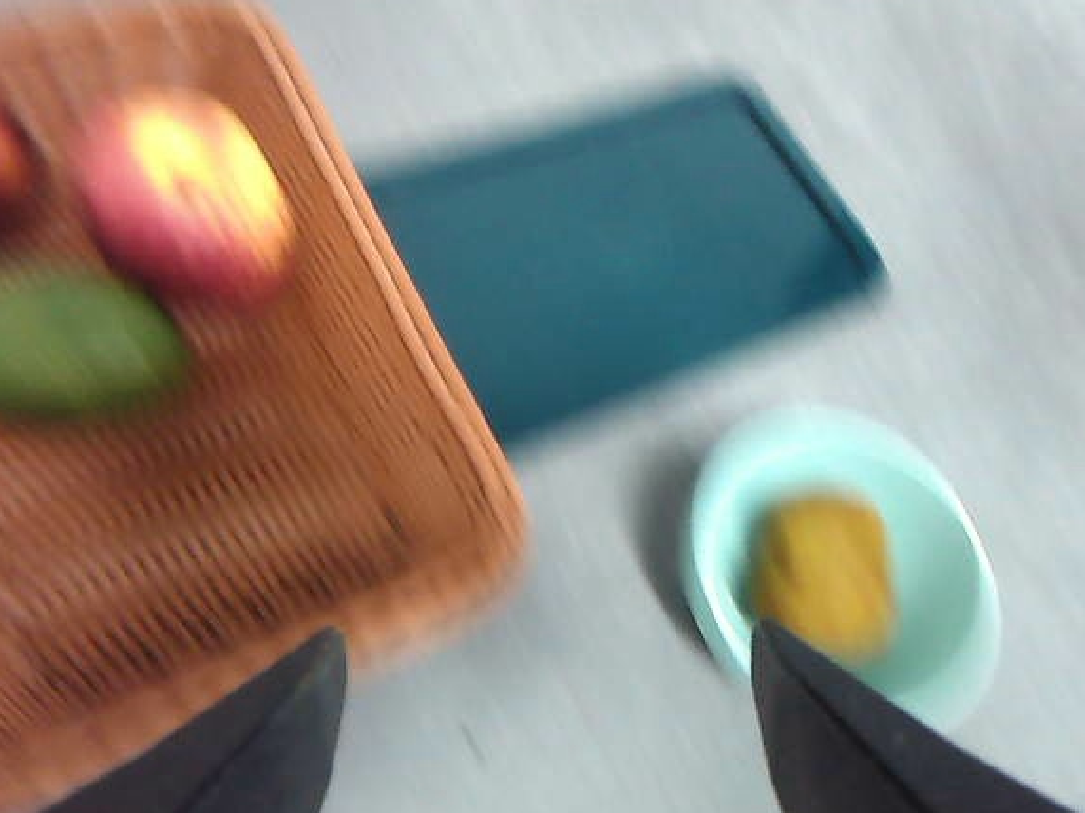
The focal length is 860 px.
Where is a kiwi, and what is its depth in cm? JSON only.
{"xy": [823, 576], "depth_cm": 33.3}
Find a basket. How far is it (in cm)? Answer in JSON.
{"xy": [198, 462], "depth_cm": 32.7}
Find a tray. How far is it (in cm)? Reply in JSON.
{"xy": [614, 251], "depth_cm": 42.4}
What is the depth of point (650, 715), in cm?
34.0
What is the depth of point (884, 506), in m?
0.369
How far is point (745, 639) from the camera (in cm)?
33.2
